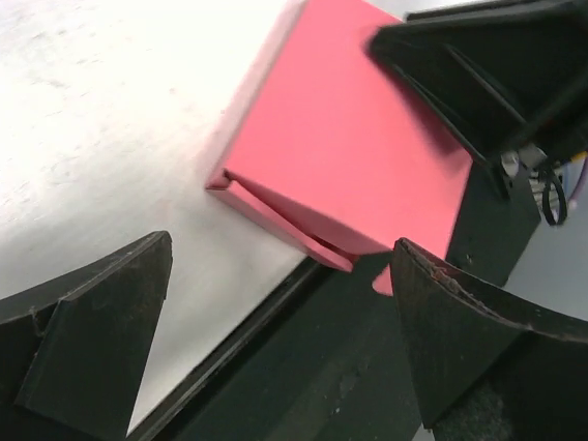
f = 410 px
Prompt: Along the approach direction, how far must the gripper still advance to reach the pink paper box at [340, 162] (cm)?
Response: 4.9 centimeters.

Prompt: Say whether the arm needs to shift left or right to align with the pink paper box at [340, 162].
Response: Right.

